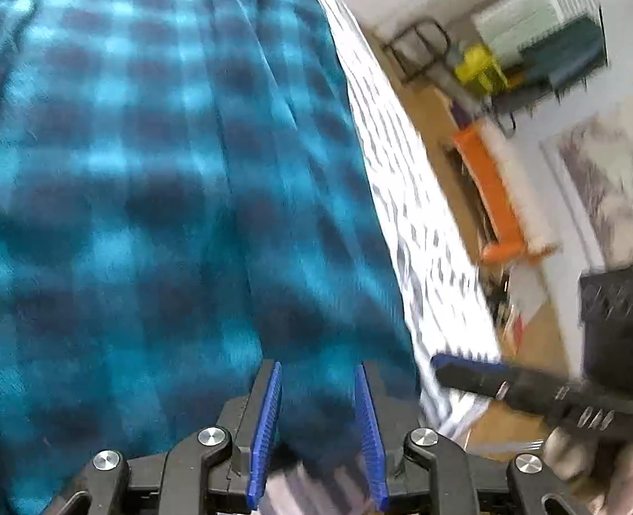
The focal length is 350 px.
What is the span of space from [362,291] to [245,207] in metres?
0.082

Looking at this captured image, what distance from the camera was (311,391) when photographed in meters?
0.164

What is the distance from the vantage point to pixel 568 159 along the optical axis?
2590 mm

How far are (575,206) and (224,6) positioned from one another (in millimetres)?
3425

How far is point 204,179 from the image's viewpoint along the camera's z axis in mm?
173

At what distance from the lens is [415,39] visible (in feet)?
5.954

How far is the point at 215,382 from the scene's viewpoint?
143 millimetres

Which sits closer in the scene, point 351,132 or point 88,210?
point 88,210

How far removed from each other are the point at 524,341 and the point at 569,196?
194.8cm

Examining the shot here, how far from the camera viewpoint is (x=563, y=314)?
8.621ft

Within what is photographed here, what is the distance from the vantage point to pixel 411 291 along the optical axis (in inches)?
11.84

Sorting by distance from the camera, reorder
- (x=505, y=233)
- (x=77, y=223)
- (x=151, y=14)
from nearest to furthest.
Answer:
(x=77, y=223) < (x=151, y=14) < (x=505, y=233)

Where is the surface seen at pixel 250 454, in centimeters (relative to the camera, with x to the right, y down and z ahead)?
(-1.6, 4.6, 7.1)

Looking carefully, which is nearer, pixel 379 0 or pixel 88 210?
pixel 88 210

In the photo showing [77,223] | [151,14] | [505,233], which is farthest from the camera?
[505,233]

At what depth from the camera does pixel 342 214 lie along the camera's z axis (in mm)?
224

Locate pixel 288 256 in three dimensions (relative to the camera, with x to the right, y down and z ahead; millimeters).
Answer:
(-14, -1, 176)

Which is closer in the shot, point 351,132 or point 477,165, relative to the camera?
point 351,132

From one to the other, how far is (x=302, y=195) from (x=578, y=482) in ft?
0.773

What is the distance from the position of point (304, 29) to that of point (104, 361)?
12.19 inches

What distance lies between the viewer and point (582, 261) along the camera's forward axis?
2.535 meters

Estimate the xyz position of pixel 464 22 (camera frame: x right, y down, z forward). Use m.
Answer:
(0.841, -1.378, 1.550)

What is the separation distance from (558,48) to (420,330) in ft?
7.868
